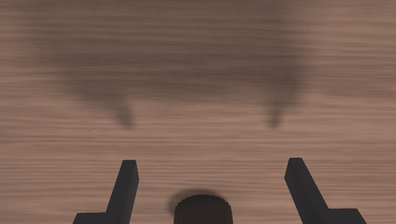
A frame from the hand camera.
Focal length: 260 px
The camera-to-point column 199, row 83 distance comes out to 0.145 meters.
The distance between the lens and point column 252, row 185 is 0.196 meters.
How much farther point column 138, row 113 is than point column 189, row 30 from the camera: 0.029 meters.
